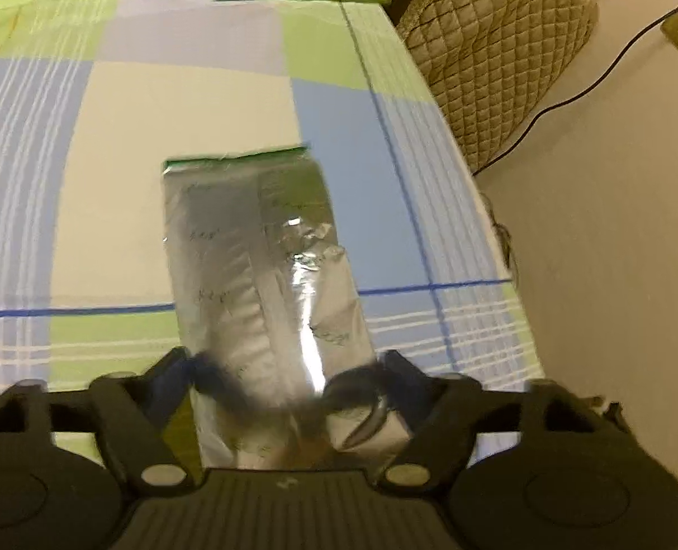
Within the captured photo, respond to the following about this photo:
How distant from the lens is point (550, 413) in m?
0.084

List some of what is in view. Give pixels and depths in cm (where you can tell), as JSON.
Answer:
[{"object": "checked tablecloth", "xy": [18, 180], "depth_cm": 16.7}, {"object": "silver foil pouch", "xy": [264, 282]}]

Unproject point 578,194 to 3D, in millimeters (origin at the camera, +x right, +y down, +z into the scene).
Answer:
(467, -148, 700)

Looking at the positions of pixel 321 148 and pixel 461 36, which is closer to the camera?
pixel 321 148

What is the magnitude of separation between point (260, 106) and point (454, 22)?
40.6 cm

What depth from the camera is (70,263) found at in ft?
0.554

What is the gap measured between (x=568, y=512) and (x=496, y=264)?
278mm

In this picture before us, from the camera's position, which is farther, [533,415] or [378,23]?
[378,23]

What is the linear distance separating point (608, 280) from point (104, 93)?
2.626 ft

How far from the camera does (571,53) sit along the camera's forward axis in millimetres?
621

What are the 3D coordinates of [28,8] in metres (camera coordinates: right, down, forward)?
(-0.229, -0.203, 0.201)

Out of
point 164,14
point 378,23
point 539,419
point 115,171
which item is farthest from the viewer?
point 378,23

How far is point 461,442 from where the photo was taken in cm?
7.3

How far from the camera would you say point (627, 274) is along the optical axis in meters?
0.626

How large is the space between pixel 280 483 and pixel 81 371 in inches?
5.44

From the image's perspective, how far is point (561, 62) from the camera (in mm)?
630

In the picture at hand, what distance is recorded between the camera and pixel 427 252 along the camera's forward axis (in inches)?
10.99

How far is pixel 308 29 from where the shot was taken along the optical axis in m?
0.328
